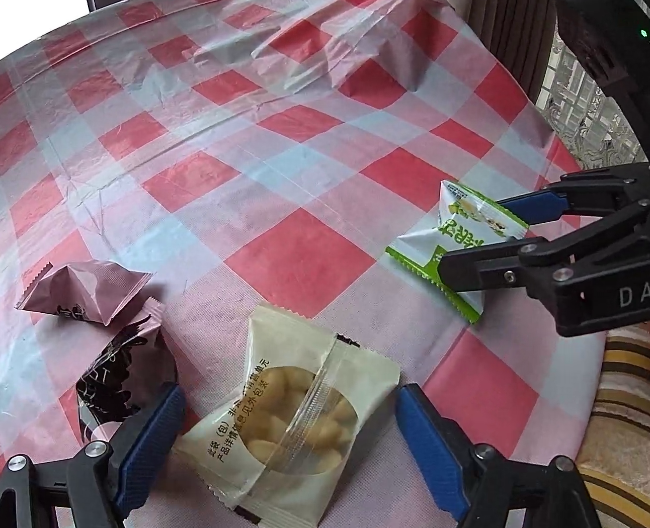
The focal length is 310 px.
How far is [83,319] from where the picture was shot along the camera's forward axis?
0.125m

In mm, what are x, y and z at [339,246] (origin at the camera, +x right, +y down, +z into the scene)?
(8, -9, 167)

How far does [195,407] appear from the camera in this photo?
108 millimetres

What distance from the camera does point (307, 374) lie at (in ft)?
0.347

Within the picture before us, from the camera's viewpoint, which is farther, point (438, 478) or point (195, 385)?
point (195, 385)

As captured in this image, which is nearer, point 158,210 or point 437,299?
point 437,299

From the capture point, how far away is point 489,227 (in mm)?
151

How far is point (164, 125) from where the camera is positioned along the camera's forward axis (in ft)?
0.796

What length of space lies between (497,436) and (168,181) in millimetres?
252

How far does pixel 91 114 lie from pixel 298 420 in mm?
352

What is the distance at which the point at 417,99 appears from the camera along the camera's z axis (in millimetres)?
300

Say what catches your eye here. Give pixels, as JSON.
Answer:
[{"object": "clear window", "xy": [290, 415]}, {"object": "striped cushion", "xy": [636, 418]}]

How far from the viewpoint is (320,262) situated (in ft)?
0.523

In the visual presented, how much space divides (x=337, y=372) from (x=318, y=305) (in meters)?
0.041

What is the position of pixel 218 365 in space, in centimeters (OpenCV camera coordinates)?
(-4.5, 4.3, 12.1)

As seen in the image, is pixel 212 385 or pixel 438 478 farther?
pixel 212 385

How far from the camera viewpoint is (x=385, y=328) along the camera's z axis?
0.454 feet

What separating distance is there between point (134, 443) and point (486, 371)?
0.482 feet
